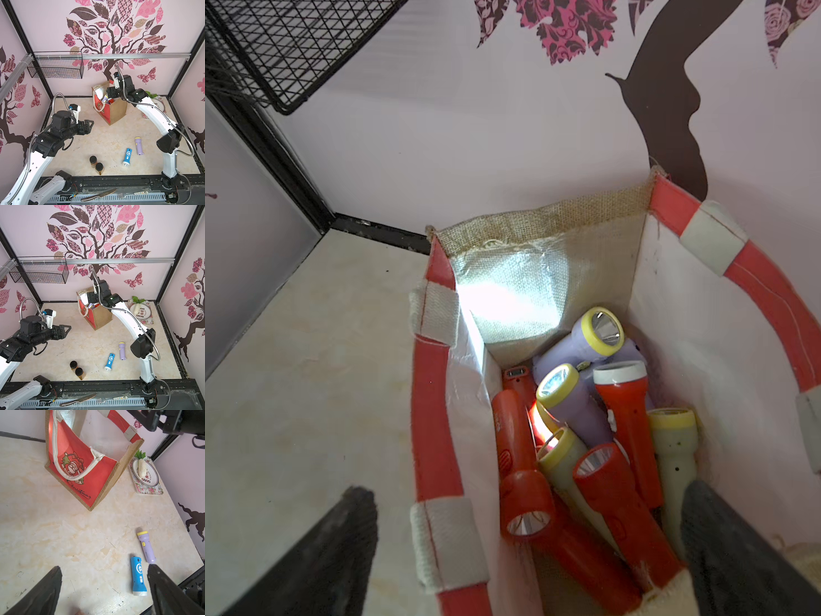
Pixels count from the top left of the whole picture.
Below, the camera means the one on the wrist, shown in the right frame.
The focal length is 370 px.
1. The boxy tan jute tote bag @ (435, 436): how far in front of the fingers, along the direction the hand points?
0.09 m.
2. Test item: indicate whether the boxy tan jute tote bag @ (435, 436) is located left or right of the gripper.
Left.
